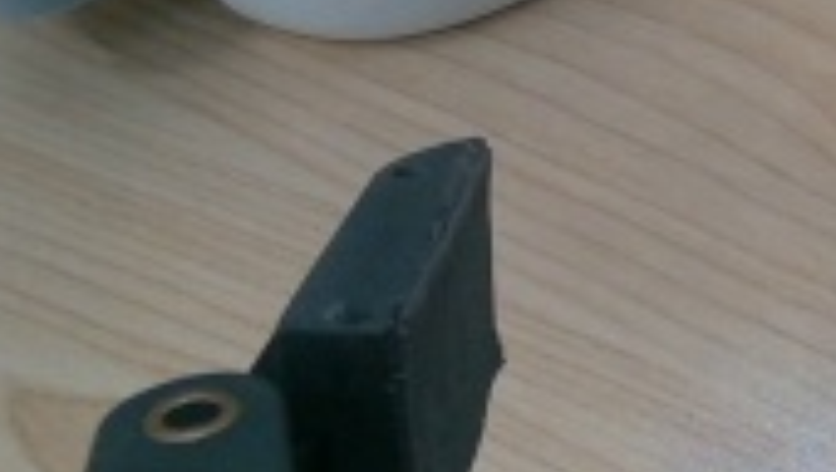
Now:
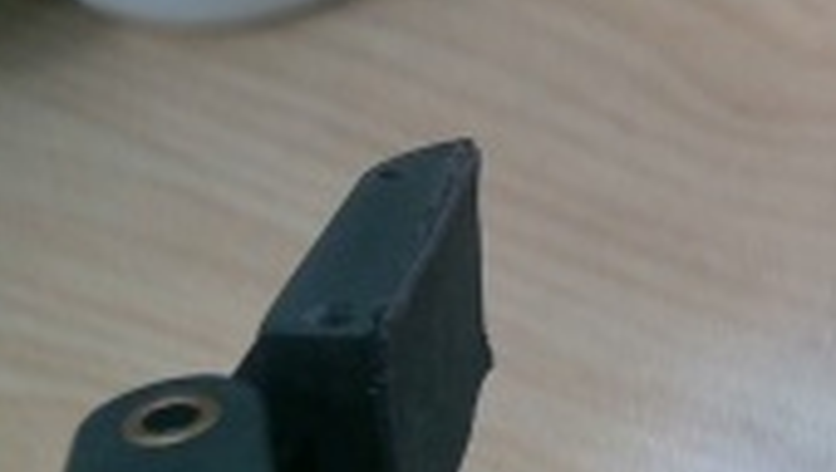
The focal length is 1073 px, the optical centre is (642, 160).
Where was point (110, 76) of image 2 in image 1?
[248, 83]
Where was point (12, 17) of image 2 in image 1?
[150, 16]
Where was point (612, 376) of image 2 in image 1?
[769, 432]
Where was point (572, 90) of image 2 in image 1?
[721, 133]
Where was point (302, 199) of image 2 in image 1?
hidden
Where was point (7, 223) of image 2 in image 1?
[146, 226]
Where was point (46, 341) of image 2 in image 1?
[188, 351]
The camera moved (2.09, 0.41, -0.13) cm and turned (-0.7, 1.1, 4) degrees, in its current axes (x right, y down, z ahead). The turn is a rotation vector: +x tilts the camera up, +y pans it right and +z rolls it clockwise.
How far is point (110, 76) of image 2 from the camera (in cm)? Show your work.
Match in image 1: (248, 83)
Lens distortion: small
With the camera's turn undone = (248, 83) rotated by (0.7, -1.1, -4) degrees = (219, 98)
Shift in x = 219 - 110 = 109 px
Pixels from centre = 219 - 642 = -423 px
Depth = (focal length * move right - pixels from centre * move ahead) / shift = (1073 * 2.09 - (-423) * (-0.13)) / 109 = (2242.57 - 54.99) / 109 = 2187.58 / 109 = 20.1 cm
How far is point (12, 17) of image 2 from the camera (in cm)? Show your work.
Match in image 1: (150, 16)
Lens distortion: small
With the camera's turn undone = (150, 16) rotated by (0.7, -1.1, -4) degrees = (115, 37)
Shift in x = 115 - 12 = 103 px
Pixels from centre = 115 - 642 = -527 px
Depth = (focal length * move right - pixels from centre * move ahead) / shift = (1073 * 2.09 - (-527) * (-0.13)) / 103 = (2242.57 - 68.51) / 103 = 2174.06 / 103 = 21.1 cm
